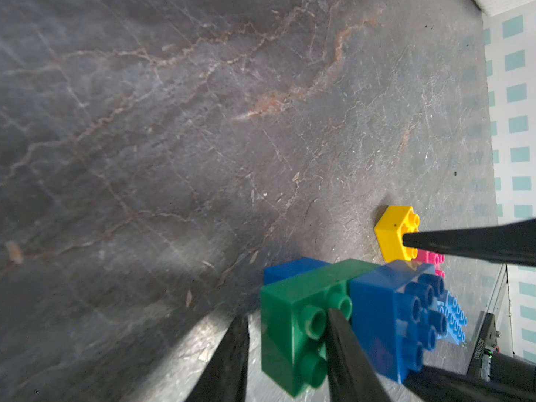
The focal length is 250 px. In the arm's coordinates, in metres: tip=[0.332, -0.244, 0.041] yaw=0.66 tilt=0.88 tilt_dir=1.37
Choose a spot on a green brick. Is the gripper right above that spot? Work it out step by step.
Green brick: at (293, 340)
Spot straight below the gripper: (283, 330)
Error right in the image ≈ -0.004 m
Error up in the image ≈ 0.002 m
Image right, in the arm's axes = (cos(yaw), sin(yaw)) = (cos(0.66), sin(0.66)) = (0.790, 0.613)
Image up, in the arm's axes = (-sin(yaw), cos(yaw)) = (-0.613, 0.790)
Move = error right · image right + error up · image up = -0.004 · (0.790, 0.613) + 0.002 · (-0.613, 0.790) = (-0.004, -0.001) m
New position = tip + move = (0.332, -0.244) + (-0.004, -0.001) = (0.328, -0.245) m
Length of the move = √((-0.004)² + (-0.001)²) = 0.004 m
Lined up (within 0.02 m)? 0.004 < 0.02, so yes
